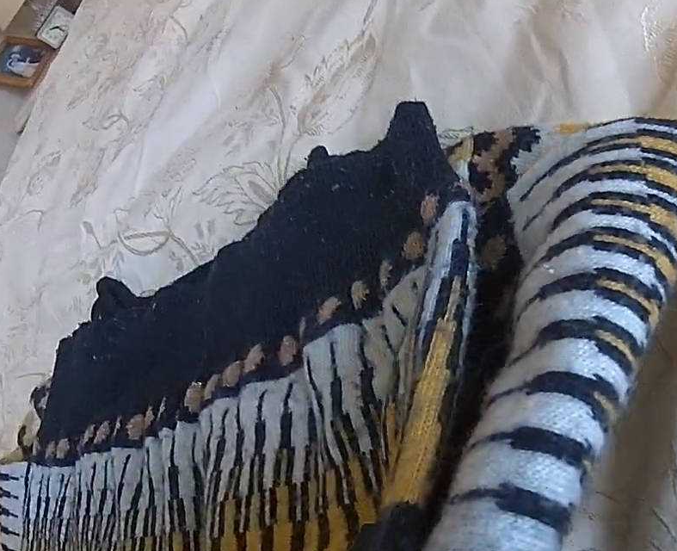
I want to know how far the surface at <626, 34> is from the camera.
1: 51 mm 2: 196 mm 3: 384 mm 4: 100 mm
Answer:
2
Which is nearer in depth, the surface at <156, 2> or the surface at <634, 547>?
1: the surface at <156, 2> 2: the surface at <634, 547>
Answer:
2
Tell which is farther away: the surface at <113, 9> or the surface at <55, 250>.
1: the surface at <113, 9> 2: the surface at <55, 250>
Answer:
1
